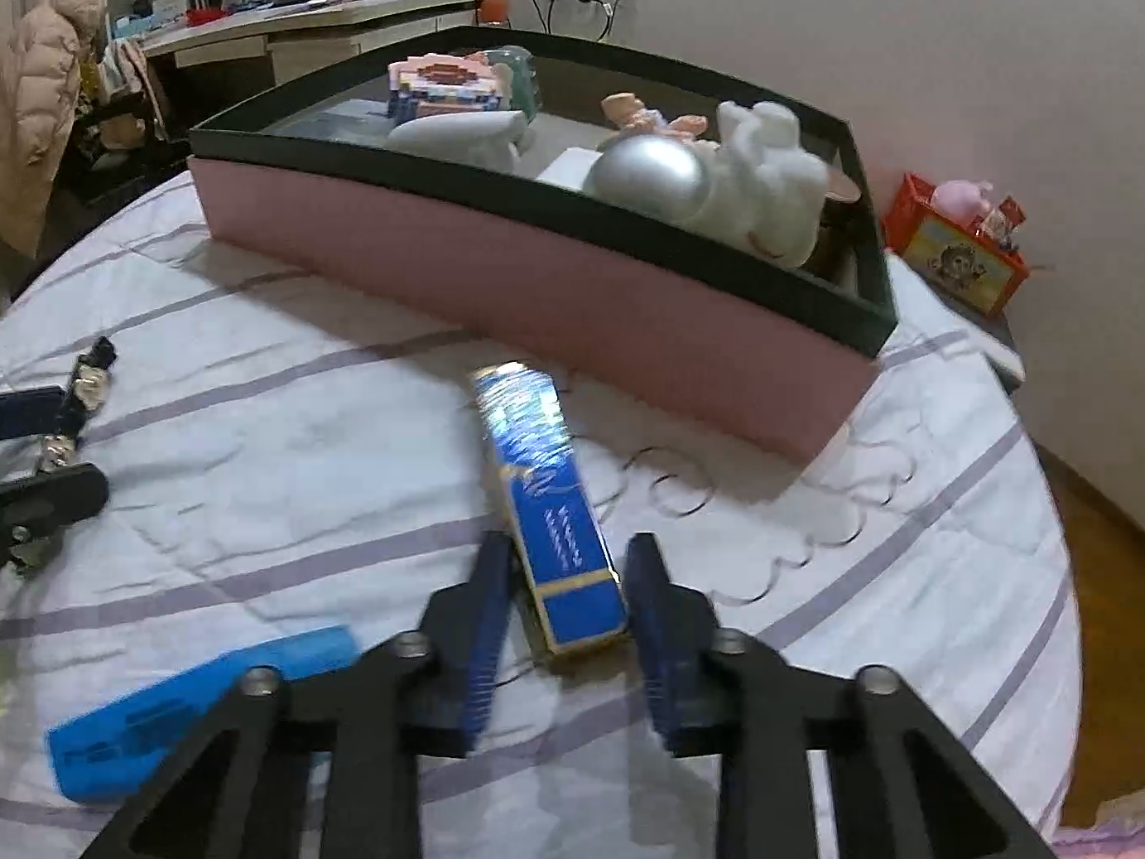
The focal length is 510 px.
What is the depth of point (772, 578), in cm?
12.1
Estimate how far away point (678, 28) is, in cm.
92.1
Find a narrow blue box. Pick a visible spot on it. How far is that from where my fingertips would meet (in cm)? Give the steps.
Where the fingertips would meet: pixel (568, 562), depth: about 12.9 cm
Narrow blue box: pixel (564, 554), depth: about 10.9 cm
Ahead = object depth - fingertip depth = 10.9 - 12.9 = -2.0 cm
Right of the fingertips: about -0.1 cm
Down from the fingertips: about -0.8 cm
Distance = sqrt(ahead^2 + right^2 + down^2) = sqrt((-2.0)^2 + (-0.1)^2 + (-0.8)^2) = 2.2 cm
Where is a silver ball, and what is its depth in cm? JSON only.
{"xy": [656, 176], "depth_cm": 12.6}
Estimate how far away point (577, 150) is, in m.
0.17
